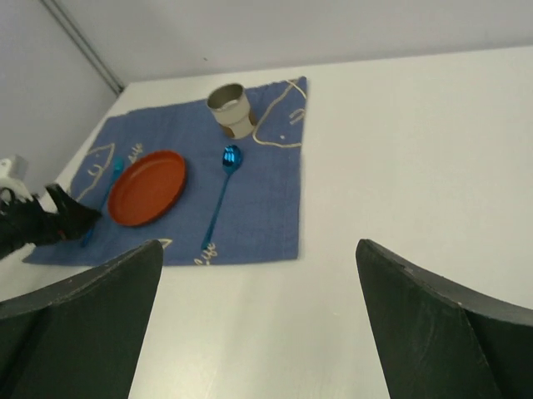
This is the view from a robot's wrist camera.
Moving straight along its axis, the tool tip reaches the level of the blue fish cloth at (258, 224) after 223 mm.
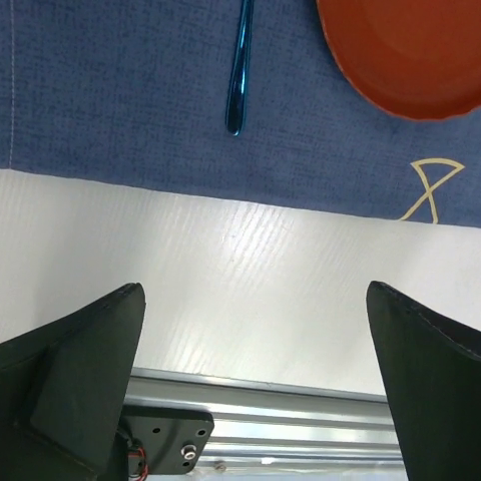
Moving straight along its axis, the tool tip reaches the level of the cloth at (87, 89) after 105 mm.
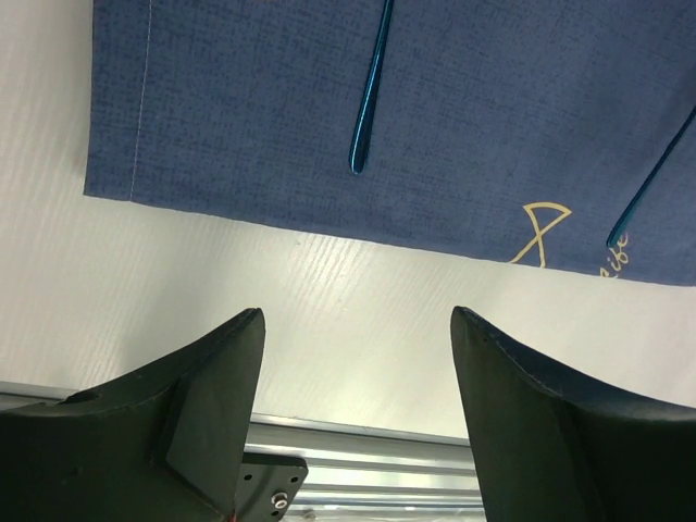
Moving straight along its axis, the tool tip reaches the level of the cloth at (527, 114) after 167 mm.
